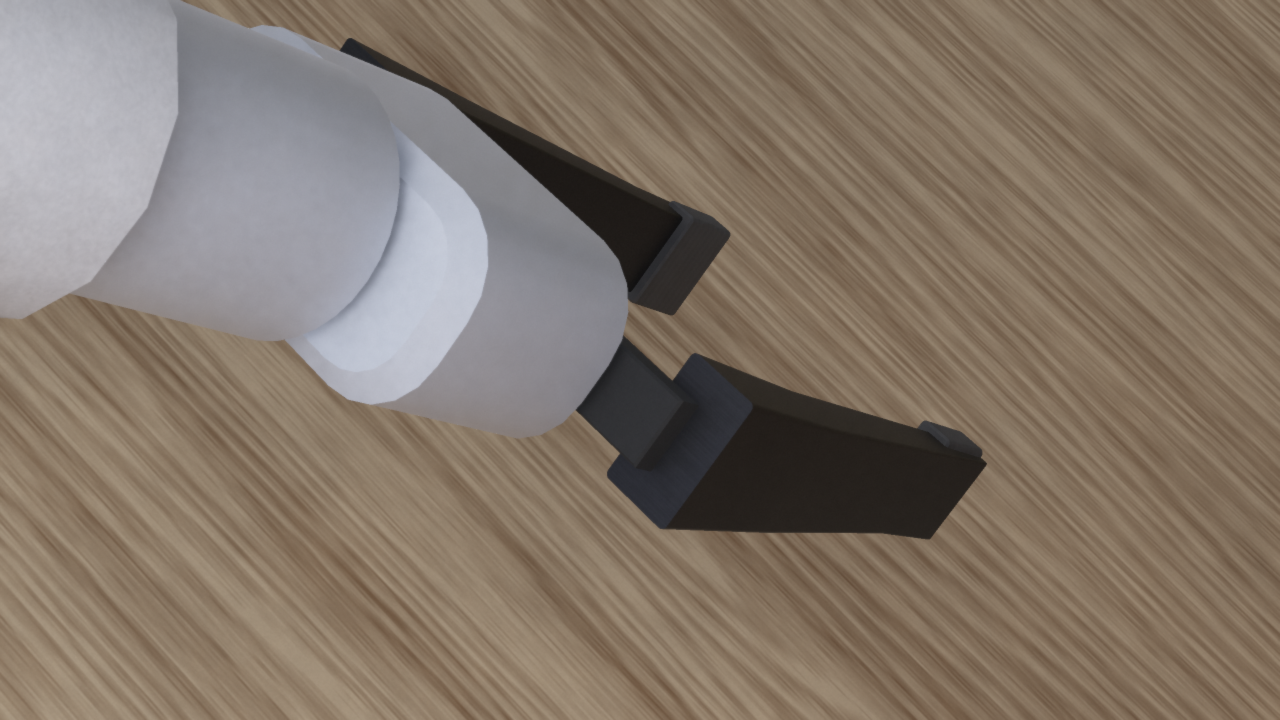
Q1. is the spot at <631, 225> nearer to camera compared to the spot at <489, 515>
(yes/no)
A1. Yes.

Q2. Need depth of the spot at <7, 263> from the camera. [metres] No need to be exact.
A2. 0.32 metres.

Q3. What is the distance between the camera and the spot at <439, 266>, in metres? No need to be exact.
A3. 0.37 metres.

